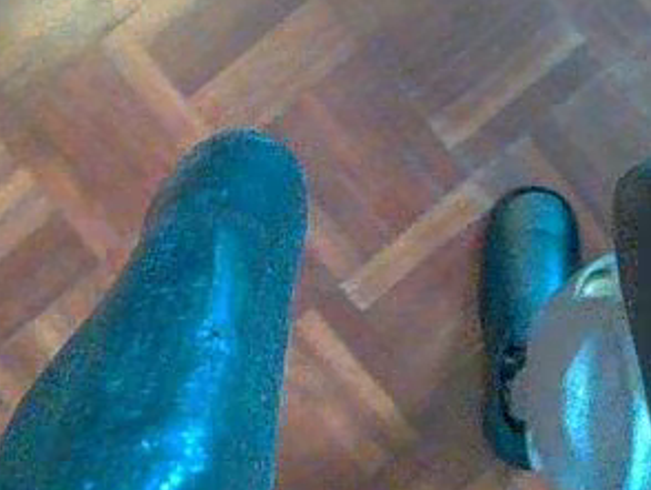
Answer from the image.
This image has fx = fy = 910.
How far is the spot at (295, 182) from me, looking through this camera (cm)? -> 9.9
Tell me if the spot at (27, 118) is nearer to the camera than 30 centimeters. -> No
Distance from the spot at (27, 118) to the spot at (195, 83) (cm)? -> 12.9
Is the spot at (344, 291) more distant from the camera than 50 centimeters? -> Yes
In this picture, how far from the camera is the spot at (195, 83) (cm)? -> 66.3
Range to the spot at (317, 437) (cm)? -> 68.5
